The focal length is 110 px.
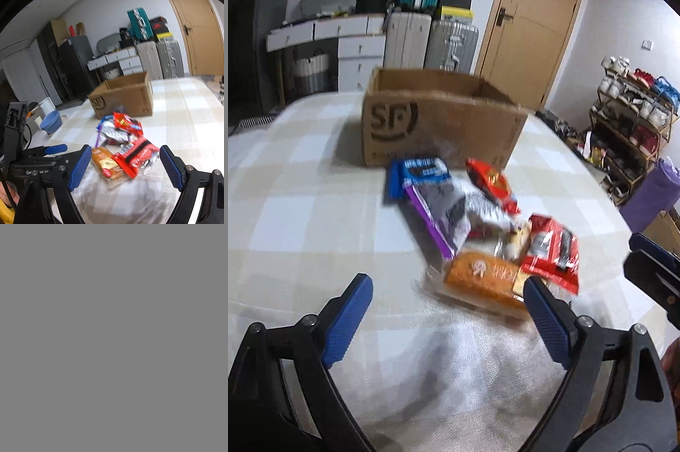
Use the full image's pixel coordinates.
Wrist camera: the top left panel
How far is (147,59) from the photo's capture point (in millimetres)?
1508

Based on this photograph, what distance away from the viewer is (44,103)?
0.952 m

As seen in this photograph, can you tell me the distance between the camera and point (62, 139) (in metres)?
0.403

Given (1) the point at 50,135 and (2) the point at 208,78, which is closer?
(1) the point at 50,135

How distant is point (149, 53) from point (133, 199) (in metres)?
1.785

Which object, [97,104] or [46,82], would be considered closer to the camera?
[97,104]

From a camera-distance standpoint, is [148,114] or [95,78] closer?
[148,114]

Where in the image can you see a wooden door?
[205,38]

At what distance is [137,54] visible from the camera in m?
1.554

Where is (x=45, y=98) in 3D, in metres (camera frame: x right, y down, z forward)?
(-2.378, -0.513, 3.187)

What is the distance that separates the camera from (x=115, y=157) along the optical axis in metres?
0.194

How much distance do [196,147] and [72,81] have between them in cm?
268.7

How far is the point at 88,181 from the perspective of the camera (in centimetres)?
20.0

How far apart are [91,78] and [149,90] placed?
212.5cm

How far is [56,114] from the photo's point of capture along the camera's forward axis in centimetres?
63.6

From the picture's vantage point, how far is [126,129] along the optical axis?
249 millimetres

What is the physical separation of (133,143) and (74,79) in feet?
8.214

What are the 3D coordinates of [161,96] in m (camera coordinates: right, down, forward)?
(0.206, -0.068, 0.408)
